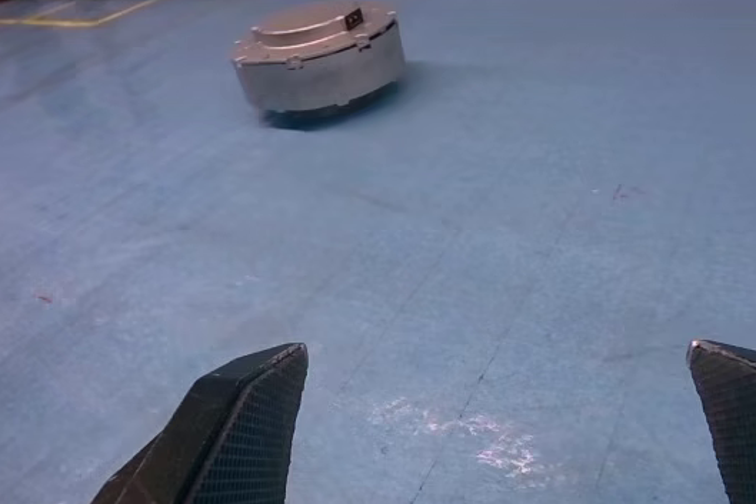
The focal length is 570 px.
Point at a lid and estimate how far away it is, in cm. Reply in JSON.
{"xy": [303, 33], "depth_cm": 30.3}
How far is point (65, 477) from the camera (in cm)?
15.8
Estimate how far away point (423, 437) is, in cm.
15.2
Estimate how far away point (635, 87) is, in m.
0.301
